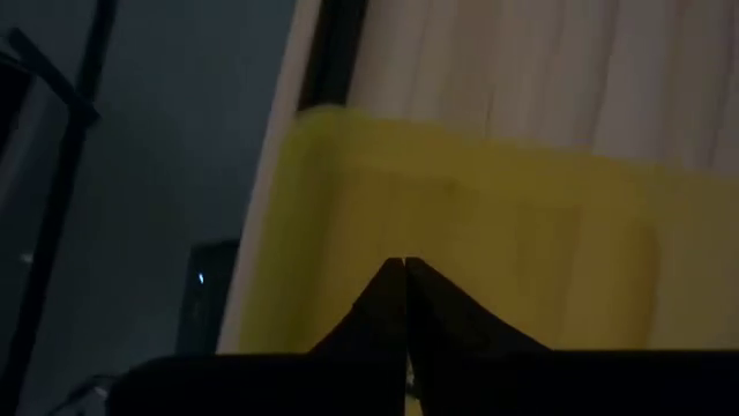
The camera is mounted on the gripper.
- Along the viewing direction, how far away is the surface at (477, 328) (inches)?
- Depth: 2.6 in.
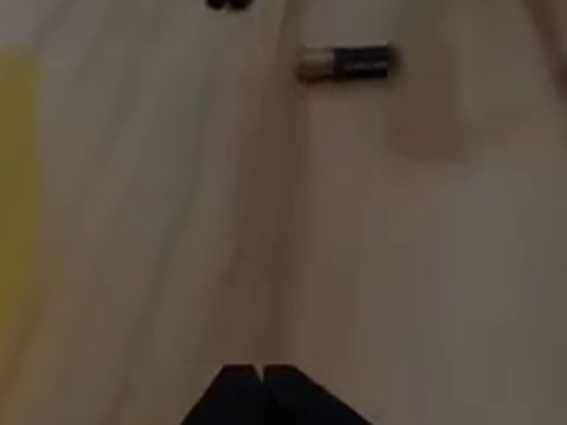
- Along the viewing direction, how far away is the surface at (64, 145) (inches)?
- Depth: 13.8 in.
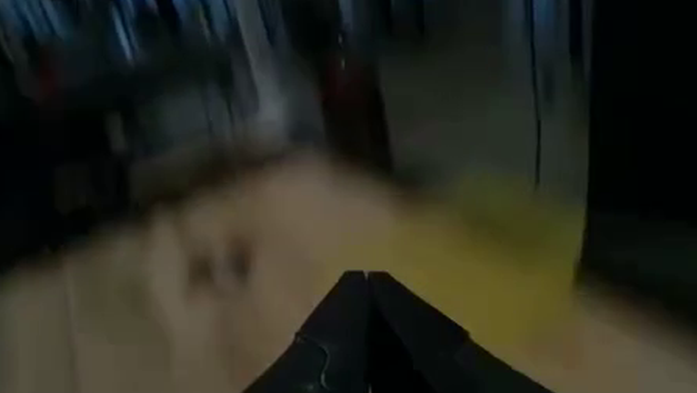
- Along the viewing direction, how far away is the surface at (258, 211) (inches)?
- Depth: 22.6 in.
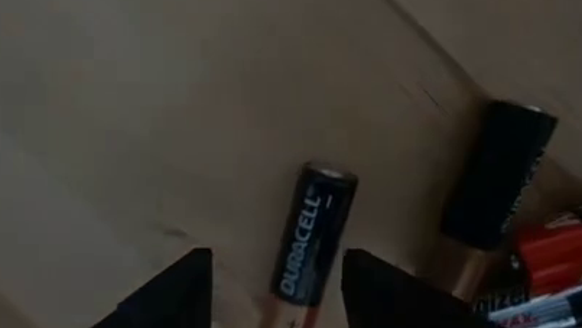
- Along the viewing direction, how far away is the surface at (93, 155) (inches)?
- Depth: 4.7 in.
